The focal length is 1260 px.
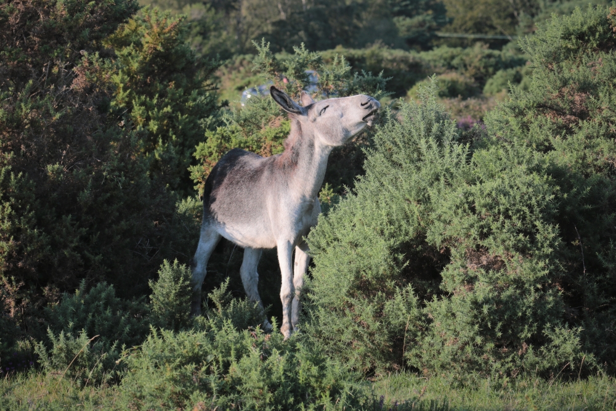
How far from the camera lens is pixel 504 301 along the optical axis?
11766 mm

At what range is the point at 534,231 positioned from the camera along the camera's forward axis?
12.3m

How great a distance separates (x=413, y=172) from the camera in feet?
45.8

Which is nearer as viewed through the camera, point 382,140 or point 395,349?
point 395,349

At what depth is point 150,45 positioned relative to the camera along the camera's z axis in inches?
981

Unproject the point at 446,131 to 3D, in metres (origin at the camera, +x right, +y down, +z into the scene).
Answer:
(1.61, -0.86, 14.65)

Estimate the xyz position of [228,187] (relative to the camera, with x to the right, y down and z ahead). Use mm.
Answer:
(-1057, -237, 16656)

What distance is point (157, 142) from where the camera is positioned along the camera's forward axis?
2384cm

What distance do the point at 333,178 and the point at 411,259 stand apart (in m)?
8.88

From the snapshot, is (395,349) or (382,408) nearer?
(382,408)

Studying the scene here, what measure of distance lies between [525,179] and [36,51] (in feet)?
29.0

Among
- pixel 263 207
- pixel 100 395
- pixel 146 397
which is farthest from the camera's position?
pixel 263 207

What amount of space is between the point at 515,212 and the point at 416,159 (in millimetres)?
2776

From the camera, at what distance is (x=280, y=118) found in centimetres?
2198

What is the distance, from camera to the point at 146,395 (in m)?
8.68

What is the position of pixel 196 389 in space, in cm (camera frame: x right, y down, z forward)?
(-75, 124, 845)

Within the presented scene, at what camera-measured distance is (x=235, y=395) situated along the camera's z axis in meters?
8.39

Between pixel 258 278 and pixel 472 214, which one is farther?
pixel 258 278

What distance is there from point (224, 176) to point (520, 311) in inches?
255

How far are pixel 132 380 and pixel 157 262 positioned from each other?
8.19 m

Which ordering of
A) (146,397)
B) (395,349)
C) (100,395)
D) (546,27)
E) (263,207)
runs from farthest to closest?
(546,27) > (263,207) > (395,349) > (100,395) > (146,397)

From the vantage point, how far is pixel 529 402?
10602mm

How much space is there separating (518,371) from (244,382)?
13.2 ft
